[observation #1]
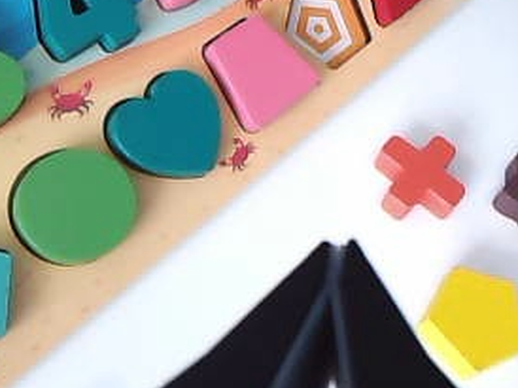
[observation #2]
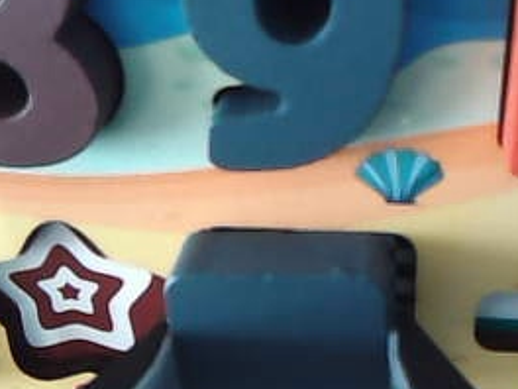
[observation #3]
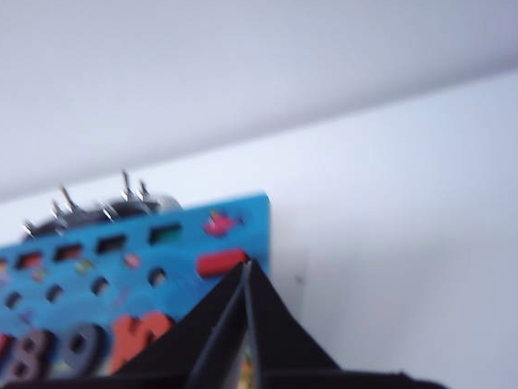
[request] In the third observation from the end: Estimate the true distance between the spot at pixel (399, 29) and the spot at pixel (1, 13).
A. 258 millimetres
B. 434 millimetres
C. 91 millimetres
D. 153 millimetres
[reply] D. 153 millimetres
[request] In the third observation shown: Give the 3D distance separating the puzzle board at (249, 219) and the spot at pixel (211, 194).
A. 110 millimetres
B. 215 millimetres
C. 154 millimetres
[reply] B. 215 millimetres
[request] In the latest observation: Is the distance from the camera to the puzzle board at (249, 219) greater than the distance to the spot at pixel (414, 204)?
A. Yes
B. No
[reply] B. No
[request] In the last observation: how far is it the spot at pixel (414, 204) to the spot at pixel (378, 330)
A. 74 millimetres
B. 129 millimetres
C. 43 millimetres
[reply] B. 129 millimetres
